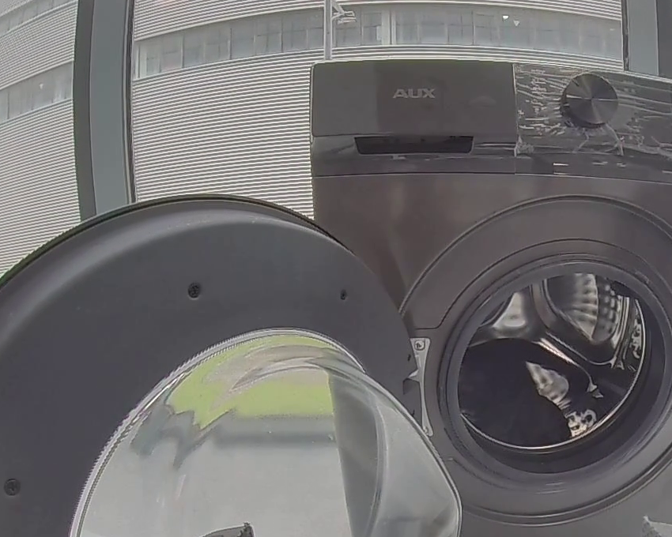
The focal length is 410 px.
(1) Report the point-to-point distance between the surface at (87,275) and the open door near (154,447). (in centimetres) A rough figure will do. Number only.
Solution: 9
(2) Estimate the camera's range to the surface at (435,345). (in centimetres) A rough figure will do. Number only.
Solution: 45
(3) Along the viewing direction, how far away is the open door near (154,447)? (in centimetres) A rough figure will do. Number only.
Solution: 20
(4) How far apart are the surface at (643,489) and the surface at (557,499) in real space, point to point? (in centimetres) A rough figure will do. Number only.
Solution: 14
